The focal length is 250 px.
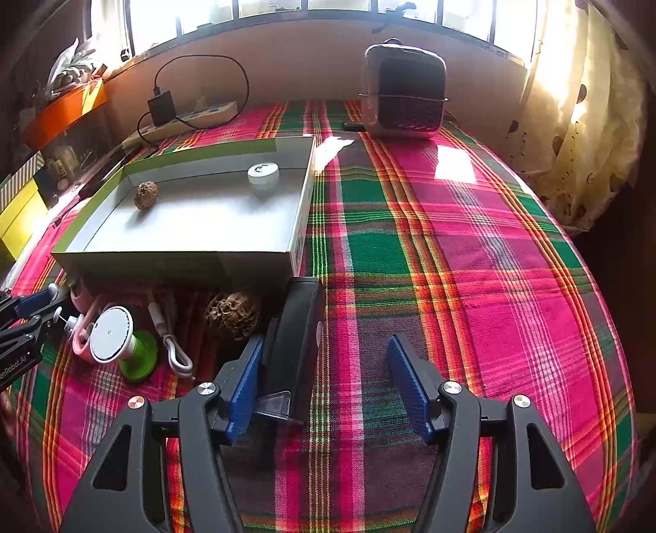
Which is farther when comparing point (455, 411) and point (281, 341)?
point (281, 341)

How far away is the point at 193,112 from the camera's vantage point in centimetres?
37.1

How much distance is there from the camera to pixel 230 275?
0.129m

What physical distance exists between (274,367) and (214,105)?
1.682 feet

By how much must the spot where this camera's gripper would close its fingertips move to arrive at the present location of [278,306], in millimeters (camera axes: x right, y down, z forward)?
(-27, -19, 8)

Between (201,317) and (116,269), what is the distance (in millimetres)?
82

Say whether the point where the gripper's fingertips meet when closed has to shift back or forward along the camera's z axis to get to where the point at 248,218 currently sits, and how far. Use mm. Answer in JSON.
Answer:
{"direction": "forward", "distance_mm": 56}

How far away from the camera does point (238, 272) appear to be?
0.411 feet

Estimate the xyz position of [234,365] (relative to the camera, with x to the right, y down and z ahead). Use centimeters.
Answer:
(-3.5, 3.5, 8.8)

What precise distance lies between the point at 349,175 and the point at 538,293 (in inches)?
7.67

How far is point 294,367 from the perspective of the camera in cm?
9.5

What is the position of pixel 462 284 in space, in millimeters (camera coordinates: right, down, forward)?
(89, 6, 147)

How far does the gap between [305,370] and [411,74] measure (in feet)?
1.055

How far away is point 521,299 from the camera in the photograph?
0.138m

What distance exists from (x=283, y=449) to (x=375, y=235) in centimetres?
14.3

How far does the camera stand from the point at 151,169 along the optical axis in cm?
22.1

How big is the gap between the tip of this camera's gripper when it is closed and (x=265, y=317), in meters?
0.037

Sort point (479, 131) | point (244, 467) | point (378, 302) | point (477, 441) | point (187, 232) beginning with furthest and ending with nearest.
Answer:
point (479, 131) → point (187, 232) → point (378, 302) → point (244, 467) → point (477, 441)

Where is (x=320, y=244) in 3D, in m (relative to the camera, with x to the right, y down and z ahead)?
(-0.004, -0.020, 0.168)

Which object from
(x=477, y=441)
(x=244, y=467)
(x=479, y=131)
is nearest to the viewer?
(x=477, y=441)

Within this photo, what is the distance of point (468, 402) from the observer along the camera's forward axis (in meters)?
0.065

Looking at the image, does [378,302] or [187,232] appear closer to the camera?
[378,302]

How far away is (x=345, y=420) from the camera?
10.1cm

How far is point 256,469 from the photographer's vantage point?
8.5 centimetres

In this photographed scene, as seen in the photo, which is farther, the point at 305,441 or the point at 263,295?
the point at 263,295

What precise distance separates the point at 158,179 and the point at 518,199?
0.421m

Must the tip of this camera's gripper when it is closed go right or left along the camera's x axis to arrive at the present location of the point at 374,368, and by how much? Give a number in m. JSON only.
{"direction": "right", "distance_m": 0.023}
